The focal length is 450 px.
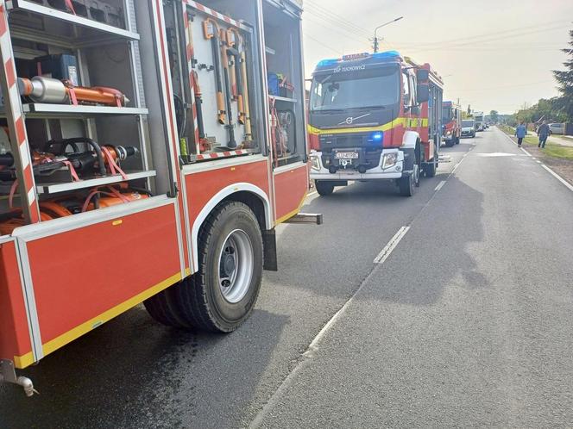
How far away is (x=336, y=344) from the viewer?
3.61 metres

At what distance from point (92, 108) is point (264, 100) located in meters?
2.01

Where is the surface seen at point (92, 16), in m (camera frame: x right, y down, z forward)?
(-1.16, -1.18, 2.70)

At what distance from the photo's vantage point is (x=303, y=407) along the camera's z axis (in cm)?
281

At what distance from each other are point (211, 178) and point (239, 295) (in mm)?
1198

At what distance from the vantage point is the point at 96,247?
2402 mm

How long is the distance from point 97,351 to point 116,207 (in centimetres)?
159

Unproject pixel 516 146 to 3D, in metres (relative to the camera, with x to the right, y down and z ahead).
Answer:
(15.93, -4.75, 31.23)

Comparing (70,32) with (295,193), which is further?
(295,193)

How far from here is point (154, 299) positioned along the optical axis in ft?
11.9

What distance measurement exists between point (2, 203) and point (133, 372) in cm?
145

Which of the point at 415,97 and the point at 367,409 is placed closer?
the point at 367,409

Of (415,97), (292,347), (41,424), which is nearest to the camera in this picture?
(41,424)

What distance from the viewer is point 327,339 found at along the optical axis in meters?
3.68

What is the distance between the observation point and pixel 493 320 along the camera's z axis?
399 centimetres

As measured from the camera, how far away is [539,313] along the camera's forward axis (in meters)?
4.10

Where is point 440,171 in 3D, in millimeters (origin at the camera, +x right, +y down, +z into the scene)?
(5539, -1536, 16219)

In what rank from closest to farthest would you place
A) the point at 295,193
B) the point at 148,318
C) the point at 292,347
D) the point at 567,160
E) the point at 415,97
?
the point at 292,347 < the point at 148,318 < the point at 295,193 < the point at 415,97 < the point at 567,160

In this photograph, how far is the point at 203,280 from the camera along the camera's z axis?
11.3 ft

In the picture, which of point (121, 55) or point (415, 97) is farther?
point (415, 97)

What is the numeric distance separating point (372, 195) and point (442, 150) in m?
20.4

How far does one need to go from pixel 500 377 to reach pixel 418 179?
33.1 ft

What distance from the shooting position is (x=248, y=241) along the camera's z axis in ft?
13.5
